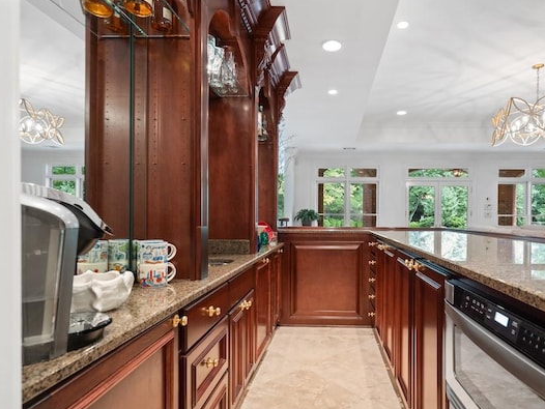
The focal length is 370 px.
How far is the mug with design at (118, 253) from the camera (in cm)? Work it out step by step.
Edges: (118, 239), (118, 271)
Real size ≈ 11.0 cm
Apparent size = 271 - 239 = 32 px
Depth = focal length · real size / apparent size = 370 · 11.0 / 32 = 127.2 cm
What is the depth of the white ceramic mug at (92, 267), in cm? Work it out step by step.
Edges: (76, 268), (107, 265)
Real size ≈ 10.1 cm
Apparent size = √((107 - 76)² + (268 - 265)²) = 31 px
Depth = focal length · real size / apparent size = 370 · 10.1 / 31 = 120.5 cm
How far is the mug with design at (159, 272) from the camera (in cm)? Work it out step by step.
Edges: (138, 275), (176, 273)
Real size ≈ 12.9 cm
Apparent size = √((176 - 138)² + (275 - 273)²) = 38 px
Depth = focal length · real size / apparent size = 370 · 12.9 / 38 = 125.6 cm
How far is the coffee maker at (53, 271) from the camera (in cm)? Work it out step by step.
Edges: (32, 183), (32, 364)
Real size ≈ 30.4 cm
Apparent size = 364 - 183 = 181 px
Depth = focal length · real size / apparent size = 370 · 30.4 / 181 = 62.1 cm
